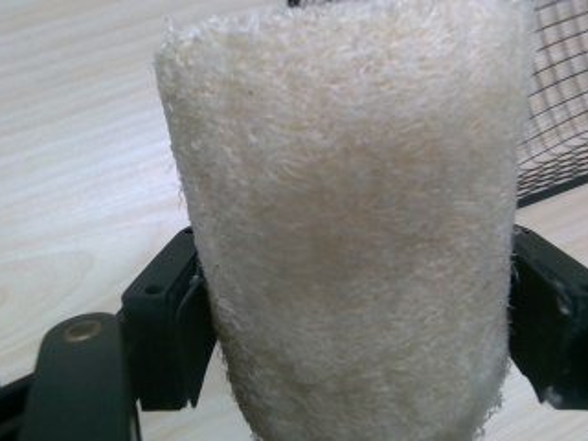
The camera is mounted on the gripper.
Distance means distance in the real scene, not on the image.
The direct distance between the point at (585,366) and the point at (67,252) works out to 9.6 inches.
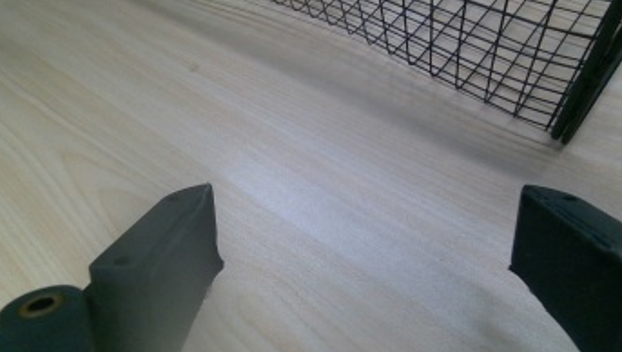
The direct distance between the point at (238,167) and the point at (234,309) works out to 2.5 inches.
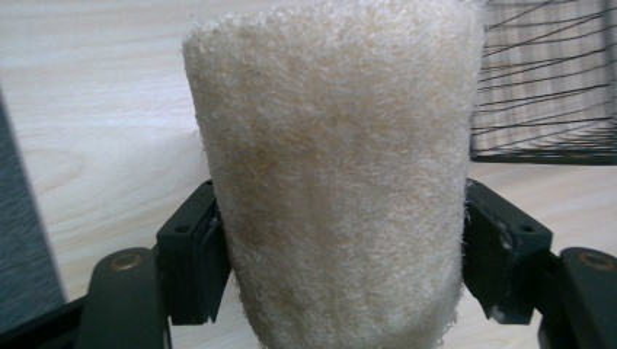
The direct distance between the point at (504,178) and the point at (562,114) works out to 2.7 inches.
